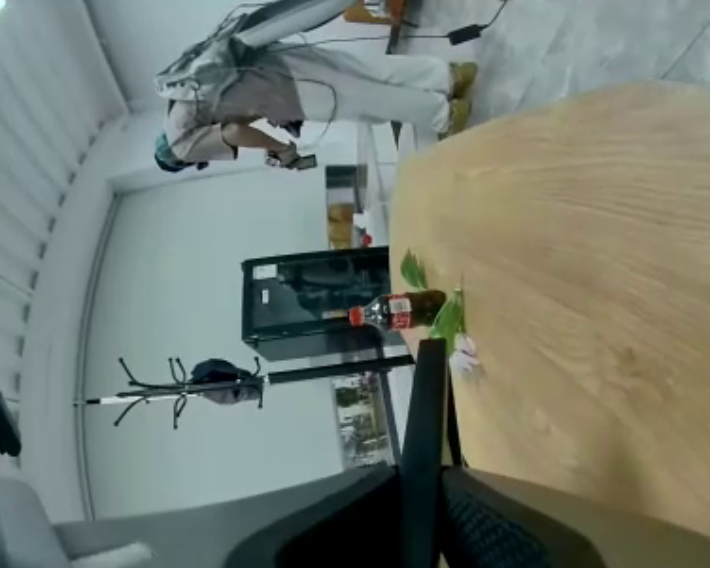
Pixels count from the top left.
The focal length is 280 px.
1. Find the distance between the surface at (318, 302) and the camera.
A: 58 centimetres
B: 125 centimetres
B
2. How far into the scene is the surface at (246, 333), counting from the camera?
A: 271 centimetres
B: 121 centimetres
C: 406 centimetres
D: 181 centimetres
B
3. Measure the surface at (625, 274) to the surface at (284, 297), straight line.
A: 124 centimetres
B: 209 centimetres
A
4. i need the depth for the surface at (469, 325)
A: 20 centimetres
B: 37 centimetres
B
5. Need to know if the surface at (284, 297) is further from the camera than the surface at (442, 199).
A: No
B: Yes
B
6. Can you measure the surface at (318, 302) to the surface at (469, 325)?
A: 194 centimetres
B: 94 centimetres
B
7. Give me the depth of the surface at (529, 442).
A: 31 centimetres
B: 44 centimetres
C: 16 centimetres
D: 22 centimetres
D
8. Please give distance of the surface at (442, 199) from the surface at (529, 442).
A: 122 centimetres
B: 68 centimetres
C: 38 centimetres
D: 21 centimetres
C
